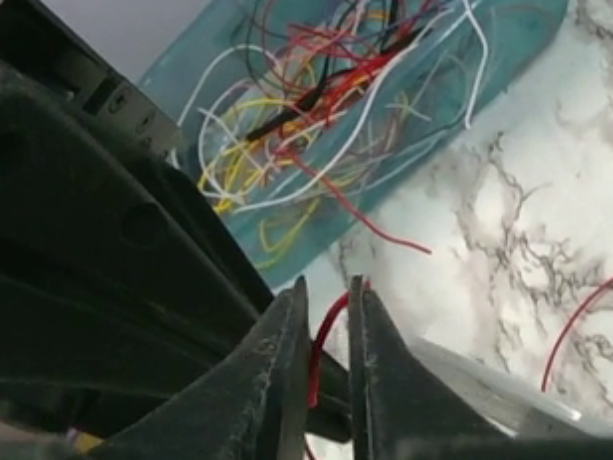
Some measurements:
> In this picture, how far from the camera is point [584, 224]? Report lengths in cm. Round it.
That's 40cm.
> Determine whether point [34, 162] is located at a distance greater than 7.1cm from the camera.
yes
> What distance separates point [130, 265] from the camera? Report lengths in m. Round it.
Roughly 0.14m from the viewpoint.
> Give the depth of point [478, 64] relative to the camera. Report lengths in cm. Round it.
44cm or so.
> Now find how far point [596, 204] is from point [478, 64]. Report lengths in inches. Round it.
approx 4in
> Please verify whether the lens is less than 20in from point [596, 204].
yes
